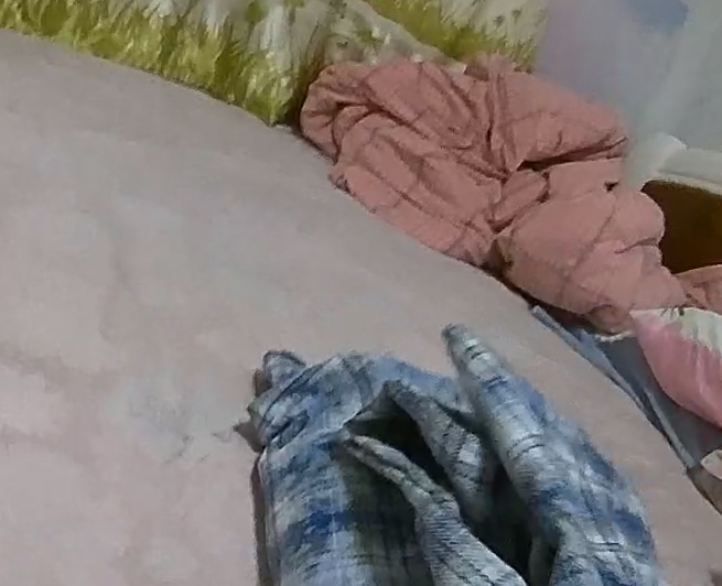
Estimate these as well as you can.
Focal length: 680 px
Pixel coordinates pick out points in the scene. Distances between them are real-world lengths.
### How long would a straight line from the point at (439, 323) to the point at (225, 54) be?
approx 31.9 in

### From the camera, how far is the point at (306, 40)?
49.8 in or so.

### depth from camera for the point at (439, 323)
I'd estimate 28.5 in.

### whats closer to the camera the point at (225, 54) or the point at (652, 205)
I'd say the point at (652, 205).

### Find the depth of the point at (63, 329).
Somewhere near 13.2 in.

